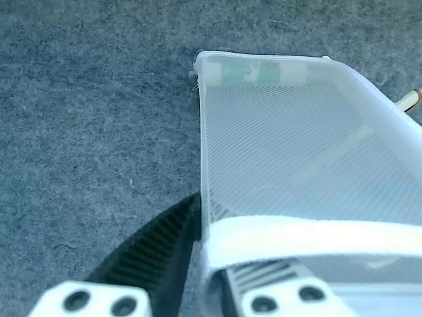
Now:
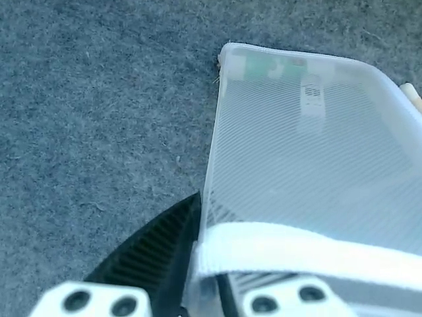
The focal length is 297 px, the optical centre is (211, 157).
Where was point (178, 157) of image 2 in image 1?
[131, 180]
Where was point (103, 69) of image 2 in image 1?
[43, 117]
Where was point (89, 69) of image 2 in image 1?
[30, 121]
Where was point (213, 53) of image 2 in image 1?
[139, 76]
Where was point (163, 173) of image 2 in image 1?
[121, 199]
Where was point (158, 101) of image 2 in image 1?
[100, 133]
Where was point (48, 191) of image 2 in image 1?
[21, 242]
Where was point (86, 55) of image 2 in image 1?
[23, 109]
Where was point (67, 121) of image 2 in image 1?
[22, 173]
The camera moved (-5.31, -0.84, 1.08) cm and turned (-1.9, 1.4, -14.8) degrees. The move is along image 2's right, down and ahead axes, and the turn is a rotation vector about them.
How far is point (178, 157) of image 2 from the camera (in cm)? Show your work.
In image 1: (131, 180)
Lens distortion: small
Without the rotation = (131, 180) rotated by (1.9, -1.4, 14.8) degrees = (121, 148)
Disparity in x = 121 - 178 = -57 px
Pixels from centre = 121 - 211 = -90 px
Depth = (focal length * move right - pixels from centre * move ahead) / disparity = (297 * (-5.31) - (-90) * 1.08) / (-57) = (-1577.07 - (-97.2)) / (-57) = -1479.87 / (-57) = 26.0 cm
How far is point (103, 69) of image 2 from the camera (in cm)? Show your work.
In image 1: (43, 117)
Lens distortion: small
Without the rotation = (43, 117) rotated by (1.9, -1.4, 14.8) degrees = (50, 63)
Disparity in x = 50 - 103 = -53 px
Pixels from centre = 50 - 211 = -161 px
Depth = (focal length * move right - pixels from centre * move ahead) / disparity = (297 * (-5.31) - (-161) * 1.08) / (-53) = (-1577.07 - (-173.88)) / (-53) = -1403.19 / (-53) = 26.5 cm
